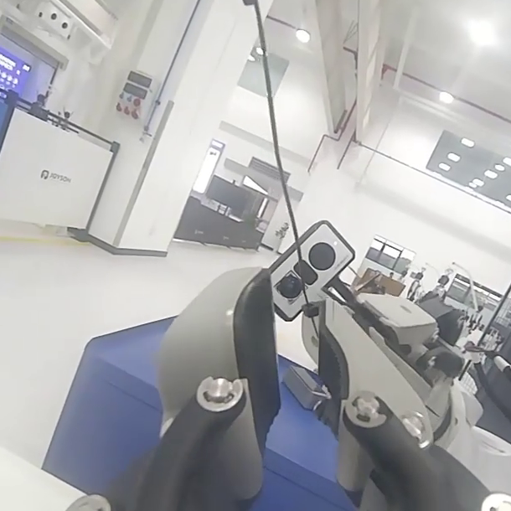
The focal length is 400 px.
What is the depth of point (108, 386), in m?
0.610
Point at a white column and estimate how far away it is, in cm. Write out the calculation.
Position in the image: (145, 196)
Edge pixels: (147, 34), (242, 67)
Size in the image = √((242 - 147)² + (67 - 34)²) = 101 px
True size ≈ 102.8 cm
Distance from the camera = focal length · true size / size in the image = 400 · 102.8 / 101 = 407.1 cm
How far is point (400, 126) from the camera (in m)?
7.454
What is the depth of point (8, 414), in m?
1.486
